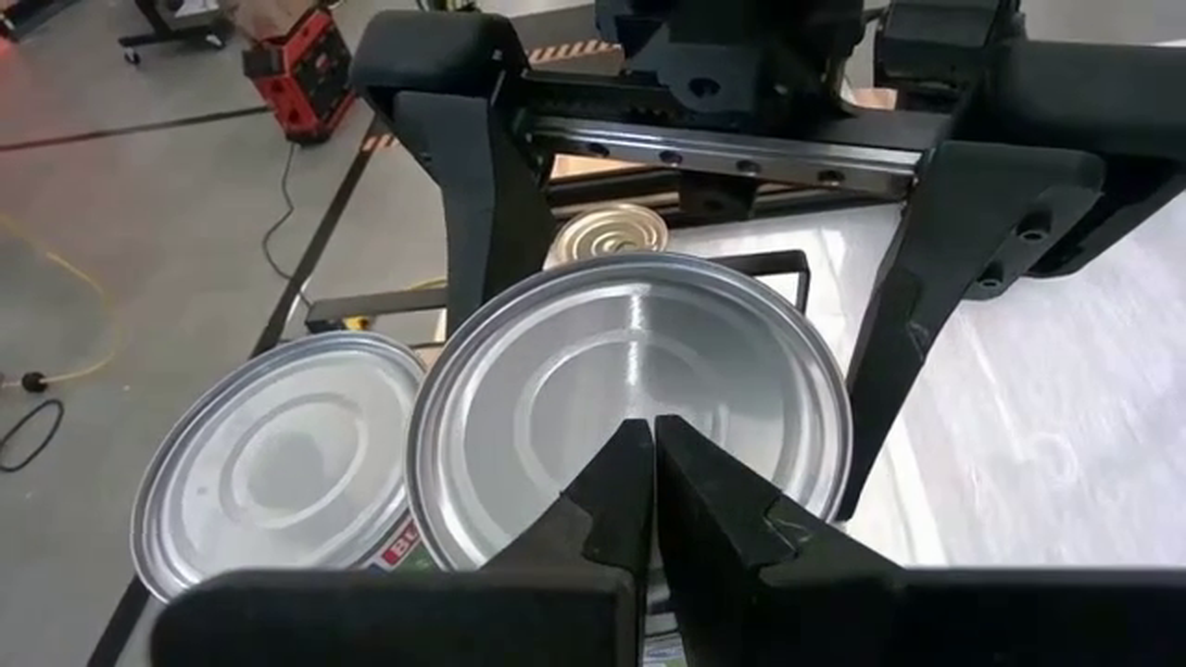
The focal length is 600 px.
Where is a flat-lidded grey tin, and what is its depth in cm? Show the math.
Position in the image: (636, 334)
Endpoints: (409, 430), (837, 370)
Size in the image = sqrt((837 - 409)^2 + (430 - 370)^2) = 432 px
Real size: about 9.0 cm
Depth = focal length * real size / size in the image = 600 * 9.0 / 432 = 12.5 cm
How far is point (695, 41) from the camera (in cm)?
13.1
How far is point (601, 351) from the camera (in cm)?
13.1
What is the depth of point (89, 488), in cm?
145.5
